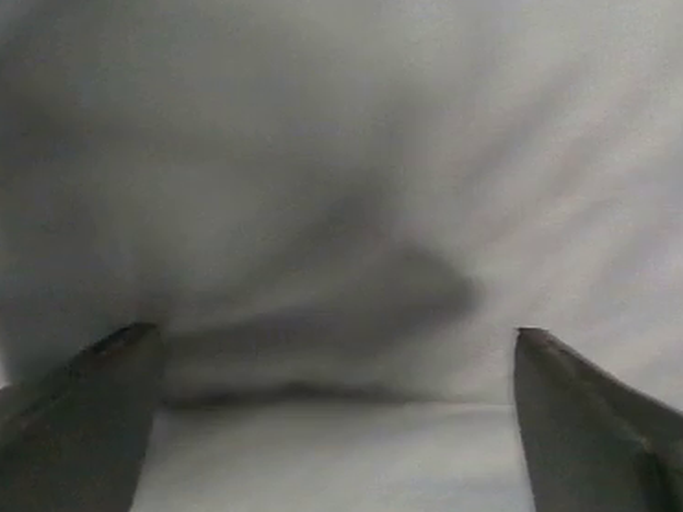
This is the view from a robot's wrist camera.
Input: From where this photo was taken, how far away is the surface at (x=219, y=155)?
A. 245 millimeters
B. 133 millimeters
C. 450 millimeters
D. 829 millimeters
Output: B. 133 millimeters
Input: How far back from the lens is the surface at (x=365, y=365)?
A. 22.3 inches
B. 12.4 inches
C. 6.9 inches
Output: C. 6.9 inches
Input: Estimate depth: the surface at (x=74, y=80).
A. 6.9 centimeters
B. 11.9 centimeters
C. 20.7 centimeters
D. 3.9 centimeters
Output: B. 11.9 centimeters
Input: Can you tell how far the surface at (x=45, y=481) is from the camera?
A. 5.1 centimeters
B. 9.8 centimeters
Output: B. 9.8 centimeters
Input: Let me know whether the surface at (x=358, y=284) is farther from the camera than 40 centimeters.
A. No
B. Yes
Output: A. No
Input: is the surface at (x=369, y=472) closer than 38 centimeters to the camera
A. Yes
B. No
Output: A. Yes
